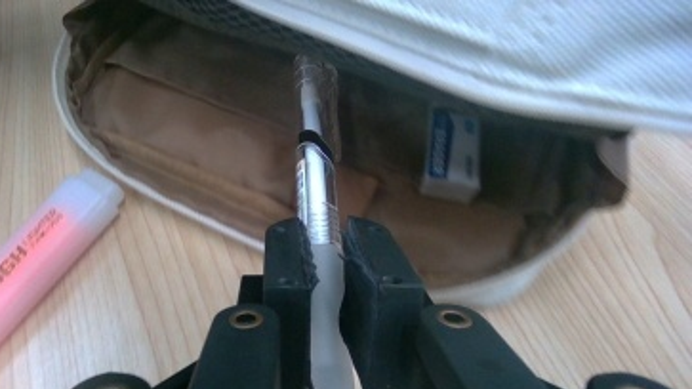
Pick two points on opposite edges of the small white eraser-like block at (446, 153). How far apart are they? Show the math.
Actual size ≈ 1.7 cm
Edge pixels: (428, 151), (479, 158)
Apparent size = √((479 − 428)² + (158 − 151)²) = 51 px
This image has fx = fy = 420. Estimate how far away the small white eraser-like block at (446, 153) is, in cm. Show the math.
Distance from the camera = focal length × actual size ÷ apparent size = 420 × 1.7 ÷ 51 = 14.0 cm
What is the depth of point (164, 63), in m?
0.194
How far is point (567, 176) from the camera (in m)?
0.135
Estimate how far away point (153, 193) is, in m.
0.168
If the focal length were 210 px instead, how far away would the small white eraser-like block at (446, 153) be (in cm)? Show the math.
Distance from the camera = focal length × actual size ÷ apparent size = 210 × 1.7 ÷ 51 = 7.0 cm
